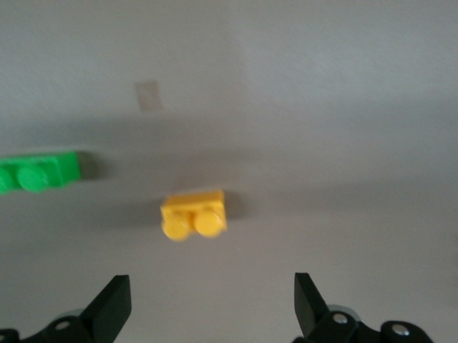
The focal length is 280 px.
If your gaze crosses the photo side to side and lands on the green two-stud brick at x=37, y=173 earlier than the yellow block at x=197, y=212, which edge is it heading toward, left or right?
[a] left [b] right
[b] right
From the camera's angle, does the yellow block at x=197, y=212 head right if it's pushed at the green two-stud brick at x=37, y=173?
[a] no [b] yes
[a] no
